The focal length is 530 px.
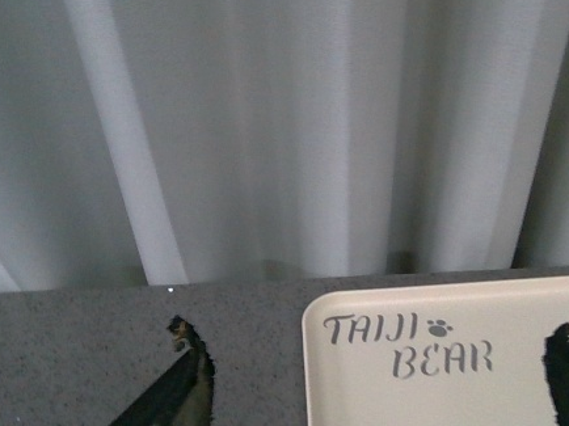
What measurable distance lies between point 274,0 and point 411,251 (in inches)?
9.73

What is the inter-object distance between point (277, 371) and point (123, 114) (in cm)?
22.7

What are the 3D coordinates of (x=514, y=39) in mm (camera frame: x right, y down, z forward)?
(157, -118, 351)

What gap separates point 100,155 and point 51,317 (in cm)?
15.5

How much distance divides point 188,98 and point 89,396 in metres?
0.233

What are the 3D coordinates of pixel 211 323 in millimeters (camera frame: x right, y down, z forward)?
(-63, 97, 461)

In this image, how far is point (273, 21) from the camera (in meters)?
0.376

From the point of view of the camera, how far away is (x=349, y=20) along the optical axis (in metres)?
0.357

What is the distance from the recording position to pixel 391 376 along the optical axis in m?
0.399

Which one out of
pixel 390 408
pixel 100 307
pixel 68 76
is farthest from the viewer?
pixel 100 307

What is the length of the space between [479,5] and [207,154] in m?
0.224

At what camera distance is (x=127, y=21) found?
361mm

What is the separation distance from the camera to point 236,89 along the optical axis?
402 mm

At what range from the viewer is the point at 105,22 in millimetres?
361

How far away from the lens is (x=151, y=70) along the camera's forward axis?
1.243 feet

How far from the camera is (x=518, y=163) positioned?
0.389m

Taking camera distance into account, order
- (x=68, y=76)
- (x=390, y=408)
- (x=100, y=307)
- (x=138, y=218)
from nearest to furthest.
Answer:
(x=390, y=408)
(x=68, y=76)
(x=138, y=218)
(x=100, y=307)

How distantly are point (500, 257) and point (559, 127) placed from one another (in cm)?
12.1

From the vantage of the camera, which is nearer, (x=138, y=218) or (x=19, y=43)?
(x=19, y=43)

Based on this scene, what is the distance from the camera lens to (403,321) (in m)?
0.449

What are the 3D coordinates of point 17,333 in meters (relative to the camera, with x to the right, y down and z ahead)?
(-0.226, 0.103, 0.454)

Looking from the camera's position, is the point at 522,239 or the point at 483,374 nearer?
the point at 483,374

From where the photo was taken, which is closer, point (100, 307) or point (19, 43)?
point (19, 43)
